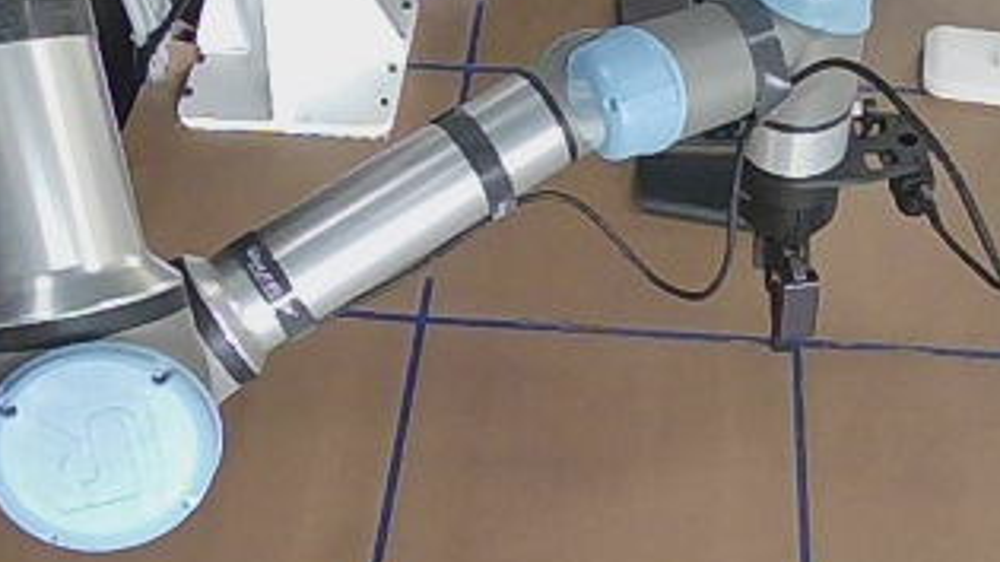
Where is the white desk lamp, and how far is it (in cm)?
(953, 61), 145.8 cm
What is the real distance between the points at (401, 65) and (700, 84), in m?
0.851
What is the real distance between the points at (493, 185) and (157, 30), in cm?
81.9
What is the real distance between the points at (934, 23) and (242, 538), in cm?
108.2
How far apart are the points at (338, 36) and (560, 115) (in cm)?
66.0
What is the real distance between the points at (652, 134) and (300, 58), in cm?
81.7
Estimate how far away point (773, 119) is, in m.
0.774
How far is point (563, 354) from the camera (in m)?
1.231
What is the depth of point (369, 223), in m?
0.782
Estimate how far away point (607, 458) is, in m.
1.159
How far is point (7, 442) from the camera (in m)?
0.583
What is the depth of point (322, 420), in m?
1.183
